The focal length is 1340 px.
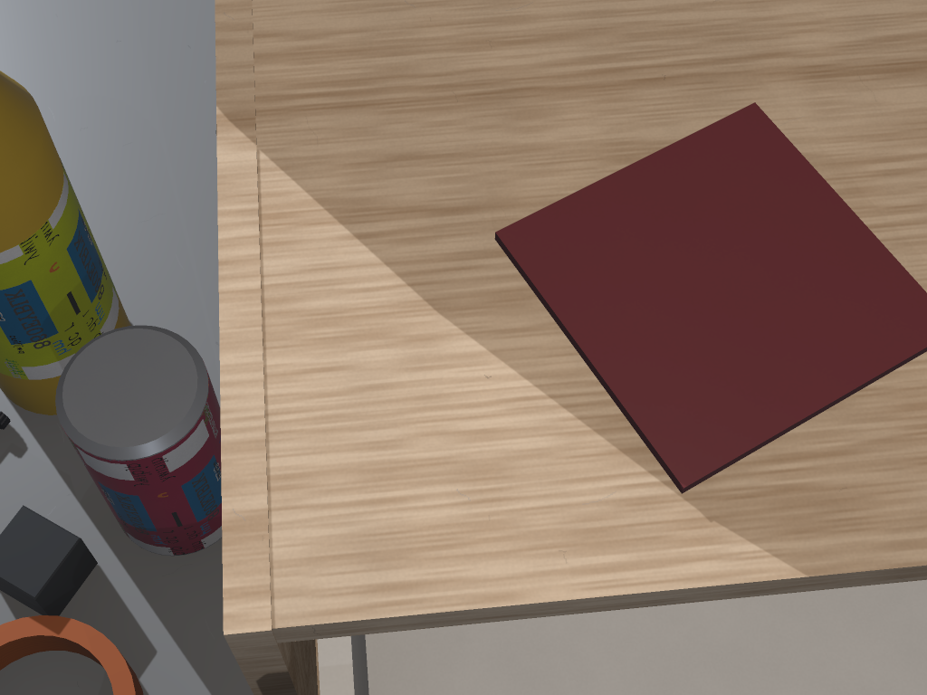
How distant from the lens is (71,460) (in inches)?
27.43

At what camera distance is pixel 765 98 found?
0.361 m

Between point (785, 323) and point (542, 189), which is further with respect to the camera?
point (542, 189)

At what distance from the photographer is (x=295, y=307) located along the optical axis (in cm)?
32.9

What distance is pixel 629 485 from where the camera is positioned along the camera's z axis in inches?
12.04

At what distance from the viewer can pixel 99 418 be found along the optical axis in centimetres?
57.3

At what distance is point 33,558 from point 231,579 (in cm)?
37.5

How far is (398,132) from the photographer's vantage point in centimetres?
35.5

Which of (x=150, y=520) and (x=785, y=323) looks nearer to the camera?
(x=785, y=323)

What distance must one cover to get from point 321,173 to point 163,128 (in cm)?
48.4

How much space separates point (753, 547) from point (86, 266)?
1.397ft

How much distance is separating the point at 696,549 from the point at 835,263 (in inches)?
3.29

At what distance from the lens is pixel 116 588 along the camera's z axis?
0.663m

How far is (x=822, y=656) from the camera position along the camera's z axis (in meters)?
0.400

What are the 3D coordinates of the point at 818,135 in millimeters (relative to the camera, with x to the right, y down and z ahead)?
(94, -56, 355)

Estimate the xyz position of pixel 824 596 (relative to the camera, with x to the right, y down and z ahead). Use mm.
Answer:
(110, 76, 409)
